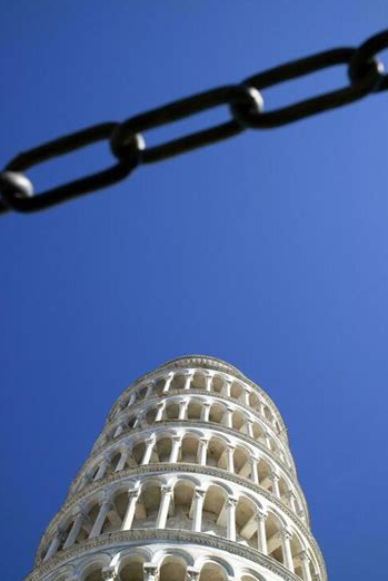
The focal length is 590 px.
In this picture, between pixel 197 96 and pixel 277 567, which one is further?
pixel 277 567

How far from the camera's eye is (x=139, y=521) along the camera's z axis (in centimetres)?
1927

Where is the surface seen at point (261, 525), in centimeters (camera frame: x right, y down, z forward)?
(215, 745, 1870)

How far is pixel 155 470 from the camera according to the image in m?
20.0

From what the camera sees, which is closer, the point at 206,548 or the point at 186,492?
the point at 206,548

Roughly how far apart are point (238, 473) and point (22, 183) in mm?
22967

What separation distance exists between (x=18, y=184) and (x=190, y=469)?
19087mm

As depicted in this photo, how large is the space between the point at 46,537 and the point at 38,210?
22436 millimetres

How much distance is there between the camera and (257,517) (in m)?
19.2

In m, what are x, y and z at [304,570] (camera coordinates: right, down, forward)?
(3.58, 9.08, 19.20)

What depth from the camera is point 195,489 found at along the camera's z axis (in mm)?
19090

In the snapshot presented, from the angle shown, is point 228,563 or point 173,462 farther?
point 173,462

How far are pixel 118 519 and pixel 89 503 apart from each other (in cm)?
121

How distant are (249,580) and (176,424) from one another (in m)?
9.09

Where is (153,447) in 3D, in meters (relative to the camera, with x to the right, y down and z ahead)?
(-1.55, 6.10, 22.89)

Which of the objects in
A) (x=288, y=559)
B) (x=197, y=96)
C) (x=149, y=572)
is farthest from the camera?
(x=288, y=559)

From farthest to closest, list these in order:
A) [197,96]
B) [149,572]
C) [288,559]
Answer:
[288,559] > [149,572] > [197,96]

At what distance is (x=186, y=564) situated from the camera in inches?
594

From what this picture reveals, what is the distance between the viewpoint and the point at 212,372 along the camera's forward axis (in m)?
31.4

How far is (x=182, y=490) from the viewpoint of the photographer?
1967cm

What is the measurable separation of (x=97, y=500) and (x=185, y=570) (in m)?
5.56

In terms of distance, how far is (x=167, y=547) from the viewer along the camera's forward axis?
50.8 feet

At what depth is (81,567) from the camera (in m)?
15.8
